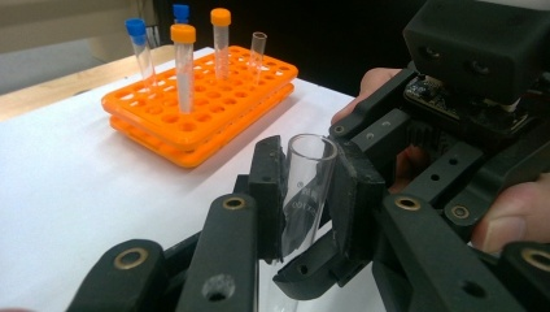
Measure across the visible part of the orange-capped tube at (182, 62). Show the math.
Actual size: about 8.2 cm
Edges: (182, 25), (182, 112)
Size in pixels = 112 - 25 = 87 px
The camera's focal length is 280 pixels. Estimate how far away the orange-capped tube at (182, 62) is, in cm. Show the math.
Distance from the camera = focal length * actual size / size in pixels = 280 * 8.2 / 87 = 26.4 cm
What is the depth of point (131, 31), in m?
0.26
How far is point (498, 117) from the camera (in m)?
0.11
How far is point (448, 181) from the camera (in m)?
0.10
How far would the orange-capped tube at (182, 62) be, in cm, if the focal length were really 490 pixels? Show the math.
Distance from the camera = focal length * actual size / size in pixels = 490 * 8.2 / 87 = 46.2 cm
